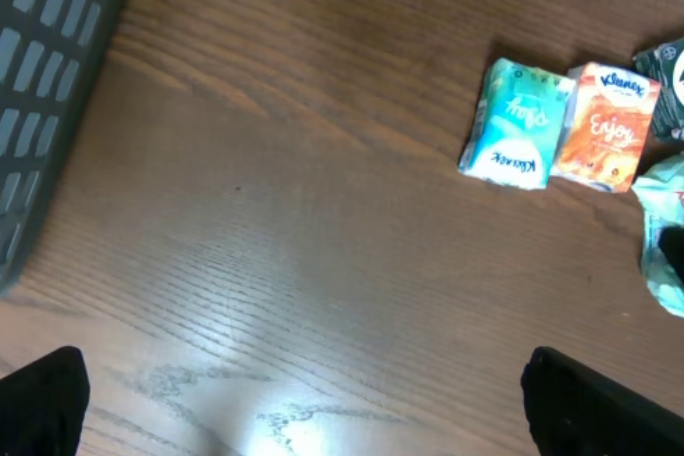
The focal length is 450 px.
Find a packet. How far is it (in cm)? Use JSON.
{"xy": [522, 109], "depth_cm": 28.2}
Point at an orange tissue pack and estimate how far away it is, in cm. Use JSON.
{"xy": [611, 107], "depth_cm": 28.0}
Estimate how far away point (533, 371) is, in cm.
9.2
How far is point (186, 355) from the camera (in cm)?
33.8
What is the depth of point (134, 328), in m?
0.338
